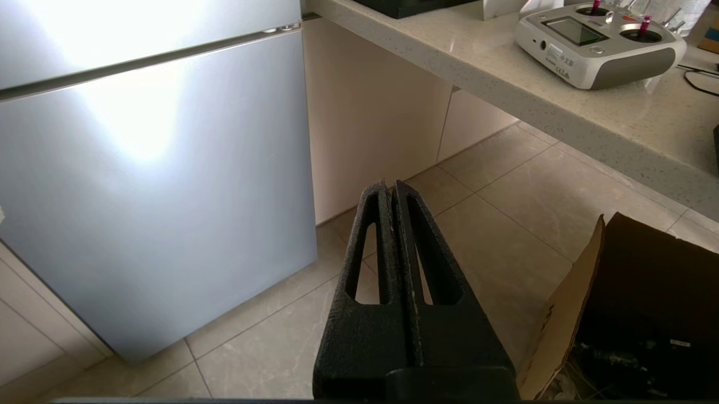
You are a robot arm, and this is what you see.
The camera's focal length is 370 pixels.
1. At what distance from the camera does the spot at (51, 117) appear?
57 cm
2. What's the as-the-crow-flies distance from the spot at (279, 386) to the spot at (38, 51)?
90 cm
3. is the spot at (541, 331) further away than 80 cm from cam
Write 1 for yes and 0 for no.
1
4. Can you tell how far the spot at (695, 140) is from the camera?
40 cm
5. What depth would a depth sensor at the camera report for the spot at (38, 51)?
52 cm
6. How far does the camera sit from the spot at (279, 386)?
101 cm
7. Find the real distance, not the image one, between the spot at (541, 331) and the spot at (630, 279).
29 cm
